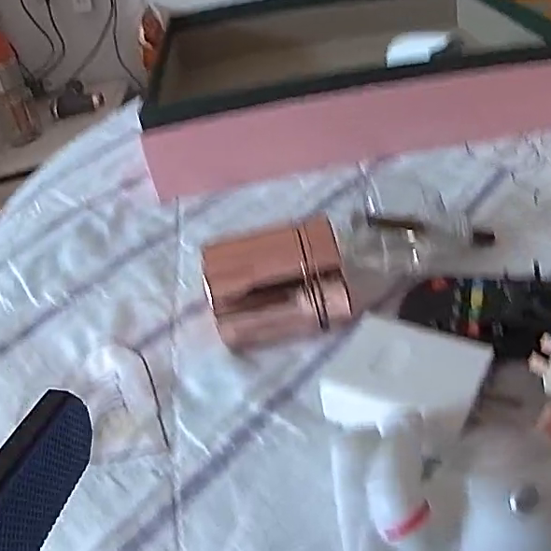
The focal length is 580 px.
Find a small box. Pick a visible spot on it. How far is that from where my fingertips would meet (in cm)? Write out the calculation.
Where the fingertips would meet: pixel (322, 378), depth: about 13.1 cm
Small box: pixel (396, 370), depth: about 18.8 cm
Forward = object depth - fingertip depth = 18.8 - 13.1 = 5.7 cm
Right of the fingertips: about 2.5 cm
Down from the fingertips: about 1.3 cm
Distance = sqrt(forward^2 + right^2 + down^2) = sqrt(5.7^2 + 2.5^2 + 1.3^2) = 6.4 cm
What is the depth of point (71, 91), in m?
1.295
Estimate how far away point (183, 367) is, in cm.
22.5
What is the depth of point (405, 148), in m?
0.346
